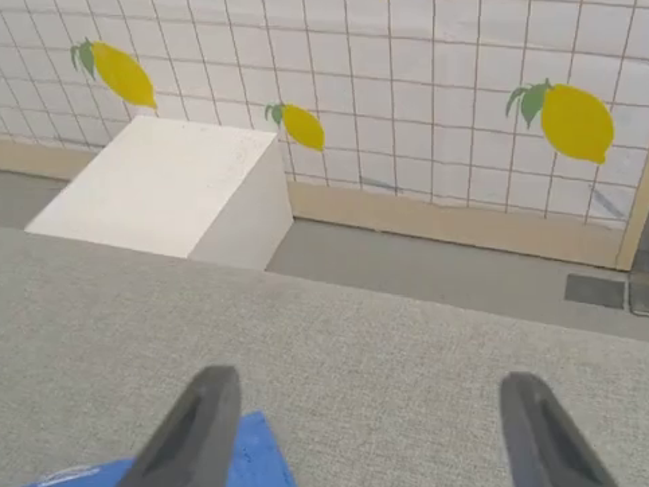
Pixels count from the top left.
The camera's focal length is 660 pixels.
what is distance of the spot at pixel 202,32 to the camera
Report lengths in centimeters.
approx. 84 cm
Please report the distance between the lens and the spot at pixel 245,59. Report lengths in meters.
approx. 0.84 m
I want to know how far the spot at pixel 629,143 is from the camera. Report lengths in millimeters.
approx. 730 mm
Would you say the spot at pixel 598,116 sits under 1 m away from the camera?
yes
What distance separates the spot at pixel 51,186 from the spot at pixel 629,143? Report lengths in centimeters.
approx. 86 cm
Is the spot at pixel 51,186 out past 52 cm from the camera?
yes
